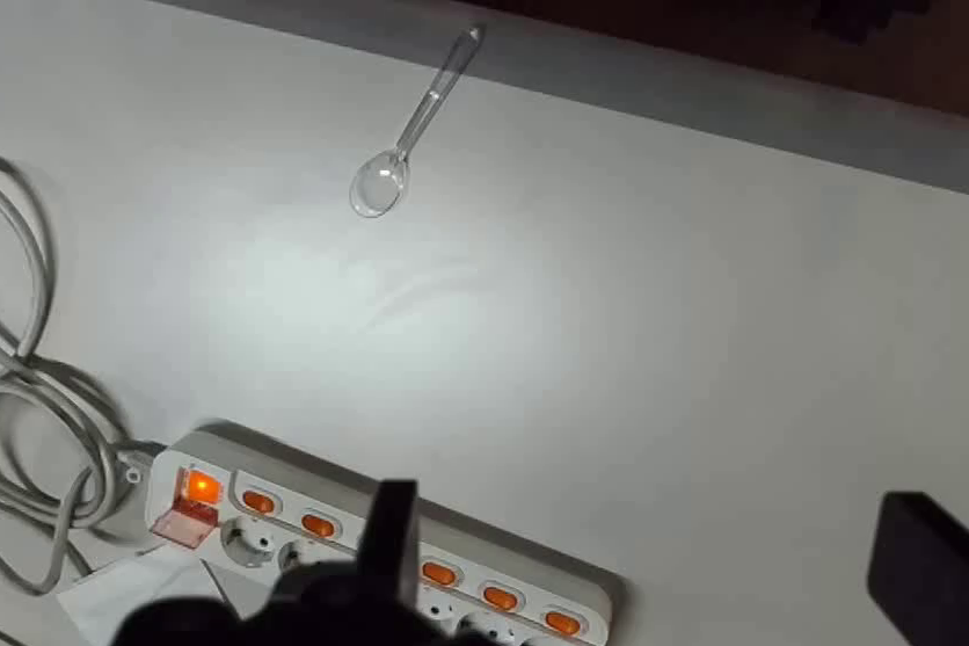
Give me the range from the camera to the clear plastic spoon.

49.1 centimetres

